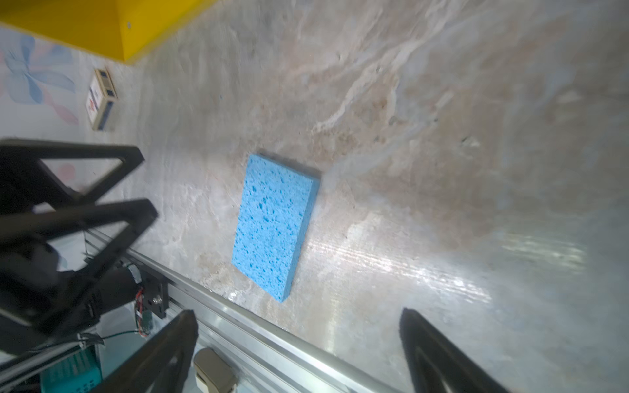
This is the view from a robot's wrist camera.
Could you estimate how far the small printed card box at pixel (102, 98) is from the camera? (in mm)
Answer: That's 376 mm.
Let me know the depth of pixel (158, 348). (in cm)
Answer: Somewhere near 7.1 cm.
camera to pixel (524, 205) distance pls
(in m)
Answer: Maybe 0.125 m.
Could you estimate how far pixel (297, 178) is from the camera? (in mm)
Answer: It's roughly 191 mm from the lens.
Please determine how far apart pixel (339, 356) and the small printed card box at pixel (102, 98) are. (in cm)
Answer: My estimate is 50.6 cm.
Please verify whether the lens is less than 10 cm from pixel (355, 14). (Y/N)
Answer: N
